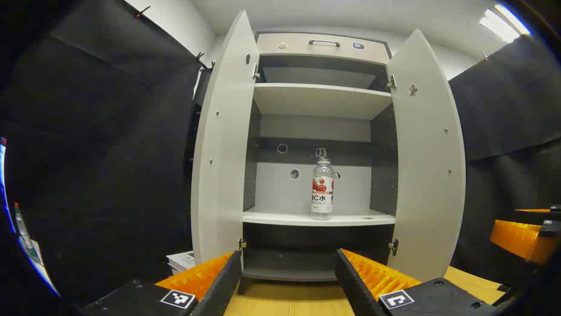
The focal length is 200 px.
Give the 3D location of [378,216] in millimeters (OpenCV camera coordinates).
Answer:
(305, 206, 523)

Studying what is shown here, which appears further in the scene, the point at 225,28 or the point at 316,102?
the point at 225,28

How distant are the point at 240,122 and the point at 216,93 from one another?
0.499ft

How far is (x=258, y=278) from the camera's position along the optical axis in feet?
1.49

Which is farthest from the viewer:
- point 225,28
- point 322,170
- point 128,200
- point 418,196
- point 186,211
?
point 225,28

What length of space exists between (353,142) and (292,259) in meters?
0.57

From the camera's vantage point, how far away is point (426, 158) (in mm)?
358

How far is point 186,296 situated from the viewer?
63 mm

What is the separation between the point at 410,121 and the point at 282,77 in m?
0.53

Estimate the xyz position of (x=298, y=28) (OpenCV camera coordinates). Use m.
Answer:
(0.155, -1.457, 1.512)

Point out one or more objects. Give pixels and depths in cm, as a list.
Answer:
- bottle (321, 189): 50.8 cm

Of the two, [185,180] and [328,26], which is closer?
[185,180]

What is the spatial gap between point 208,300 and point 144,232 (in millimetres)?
938

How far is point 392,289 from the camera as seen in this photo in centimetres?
6.8

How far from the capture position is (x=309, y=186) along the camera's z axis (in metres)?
0.76

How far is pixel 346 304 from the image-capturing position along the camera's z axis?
1.491 feet

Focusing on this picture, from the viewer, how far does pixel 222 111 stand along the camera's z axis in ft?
1.12

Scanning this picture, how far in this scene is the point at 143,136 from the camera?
2.426ft
